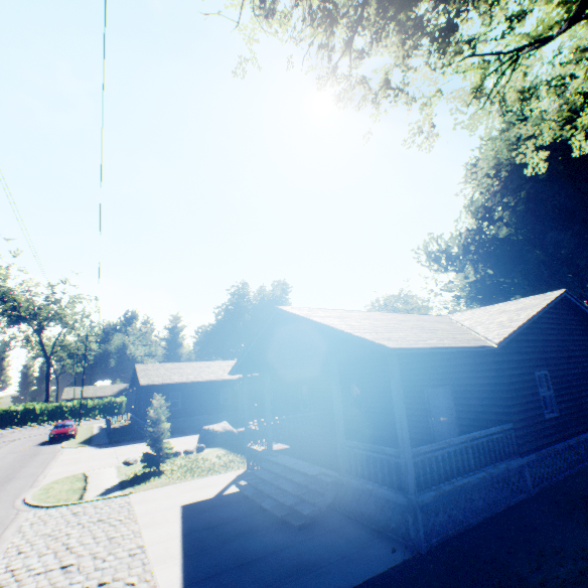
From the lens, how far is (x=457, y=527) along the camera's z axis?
7.85 meters

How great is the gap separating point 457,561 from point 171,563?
6402 millimetres

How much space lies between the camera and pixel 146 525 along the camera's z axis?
9823 millimetres

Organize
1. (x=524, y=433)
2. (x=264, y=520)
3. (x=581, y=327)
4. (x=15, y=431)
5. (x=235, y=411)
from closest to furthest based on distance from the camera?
(x=264, y=520)
(x=524, y=433)
(x=581, y=327)
(x=235, y=411)
(x=15, y=431)

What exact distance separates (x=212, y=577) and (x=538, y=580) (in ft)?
20.8

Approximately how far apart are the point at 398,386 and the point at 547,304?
8287 millimetres

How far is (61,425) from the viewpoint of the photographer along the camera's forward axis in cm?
3047

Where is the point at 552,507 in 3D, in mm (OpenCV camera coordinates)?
(7124, 5900, 8613)

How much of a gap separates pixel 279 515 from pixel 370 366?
828 centimetres

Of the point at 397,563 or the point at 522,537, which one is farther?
the point at 522,537

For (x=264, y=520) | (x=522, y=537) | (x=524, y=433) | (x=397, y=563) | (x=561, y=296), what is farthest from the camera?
(x=561, y=296)

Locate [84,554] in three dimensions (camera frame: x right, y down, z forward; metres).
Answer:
(-5.30, 6.60, 8.23)

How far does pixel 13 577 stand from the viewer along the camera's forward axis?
292 inches

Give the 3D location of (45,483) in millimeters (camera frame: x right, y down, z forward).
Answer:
(-11458, 8812, 15145)

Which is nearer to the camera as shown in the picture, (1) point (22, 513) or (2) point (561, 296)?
(1) point (22, 513)

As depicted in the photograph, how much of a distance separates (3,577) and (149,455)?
8513 millimetres

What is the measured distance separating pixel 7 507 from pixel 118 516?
5450 millimetres

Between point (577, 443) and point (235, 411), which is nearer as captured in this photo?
point (577, 443)

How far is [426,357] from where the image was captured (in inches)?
509

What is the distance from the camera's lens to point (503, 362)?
10.5 meters

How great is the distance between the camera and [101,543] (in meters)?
8.79

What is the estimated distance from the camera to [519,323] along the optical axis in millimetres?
10684

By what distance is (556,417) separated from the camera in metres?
11.4
